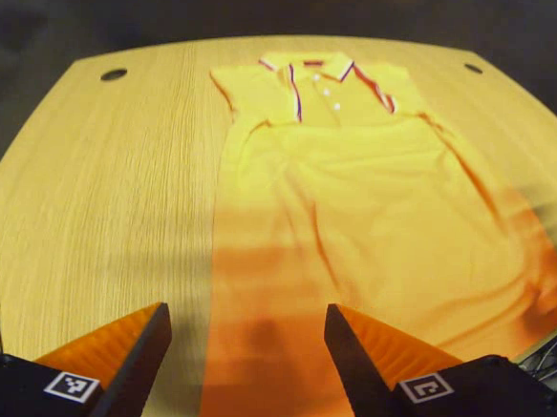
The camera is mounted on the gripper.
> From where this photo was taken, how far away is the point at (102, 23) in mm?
In this image, the depth of the point at (102, 23) is roughly 511 mm.
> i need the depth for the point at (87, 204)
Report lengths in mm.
From where the picture was taken, the point at (87, 204) is about 295 mm away.
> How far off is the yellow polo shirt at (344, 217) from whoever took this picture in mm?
Relative to the camera, the yellow polo shirt at (344, 217) sits at a depth of 306 mm.
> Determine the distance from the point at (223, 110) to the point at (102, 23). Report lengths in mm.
The point at (102, 23) lies at a distance from the point at (223, 110) of about 475 mm.
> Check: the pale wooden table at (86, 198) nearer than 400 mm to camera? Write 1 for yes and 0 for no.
1
